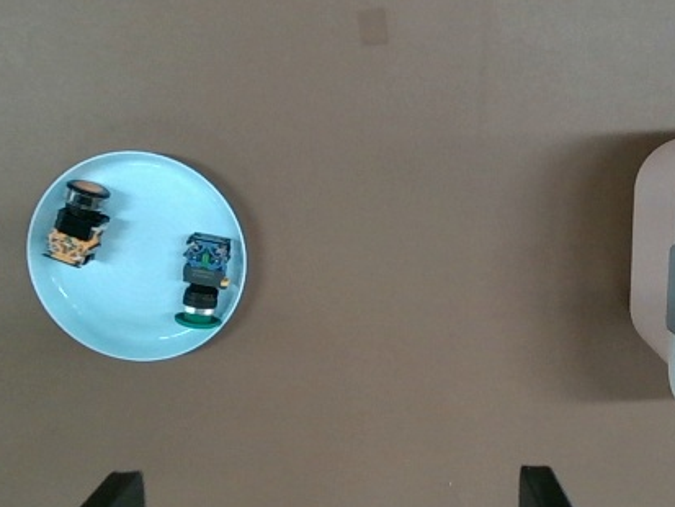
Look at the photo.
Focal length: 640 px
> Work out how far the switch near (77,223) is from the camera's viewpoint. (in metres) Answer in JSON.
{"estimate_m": 0.53}
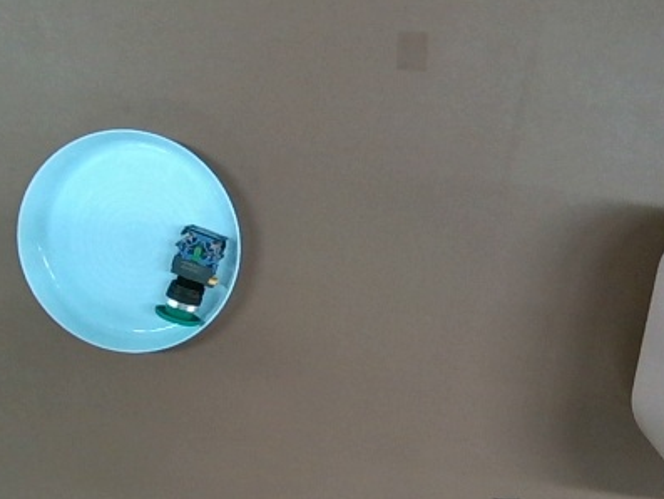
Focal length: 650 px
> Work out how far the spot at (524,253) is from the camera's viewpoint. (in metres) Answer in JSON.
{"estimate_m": 0.54}
